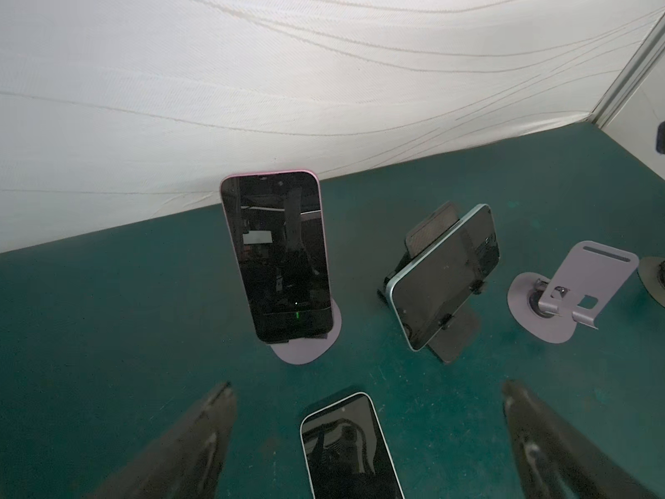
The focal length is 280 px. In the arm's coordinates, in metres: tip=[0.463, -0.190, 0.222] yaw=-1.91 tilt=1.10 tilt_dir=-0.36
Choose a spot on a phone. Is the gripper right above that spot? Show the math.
Phone: pixel (346, 451)
Where the gripper would land: (353, 440)
Offset right in the picture ≈ -0.006 m
Offset up in the picture ≈ -0.007 m
Picture right, in the arm's axes = (cos(yaw), sin(yaw)) = (cos(-1.91), sin(-1.91)) = (-0.333, -0.943)
Picture up, in the arm's axes = (-sin(yaw), cos(yaw)) = (0.943, -0.333)
Move = offset right * picture right + offset up * picture up = -0.006 * (-0.333, -0.943) + (-0.007) * (0.943, -0.333) = (-0.005, 0.008) m
Target = tip + move = (0.463, -0.190) + (-0.005, 0.008) = (0.458, -0.182) m
Distance to move = sqrt((-0.005)^2 + 0.008^2) = 0.009 m
Lined up (within 0.02 m)? 0.009 < 0.02, so yes
